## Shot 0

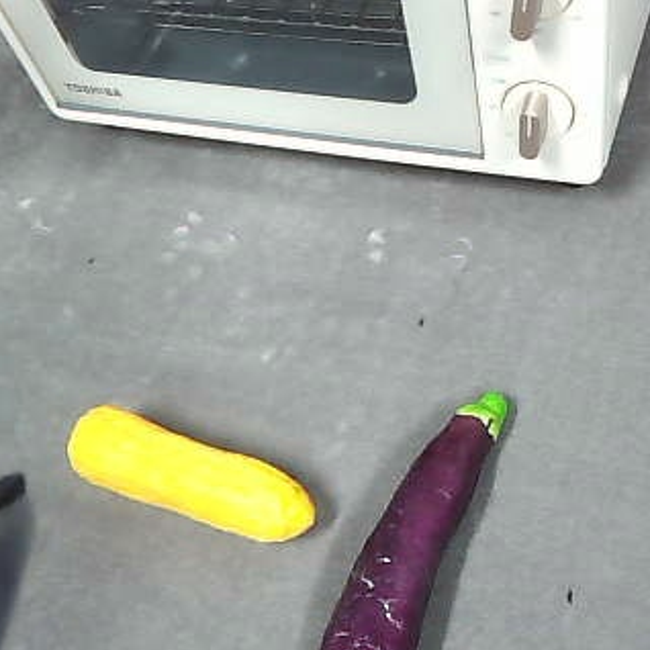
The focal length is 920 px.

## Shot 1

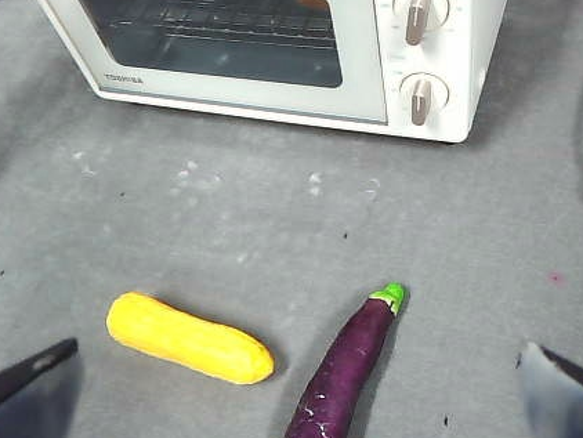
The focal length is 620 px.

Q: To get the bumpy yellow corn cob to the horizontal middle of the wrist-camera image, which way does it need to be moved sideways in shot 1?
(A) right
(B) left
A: (A)
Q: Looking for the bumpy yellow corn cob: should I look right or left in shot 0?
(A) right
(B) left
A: (B)
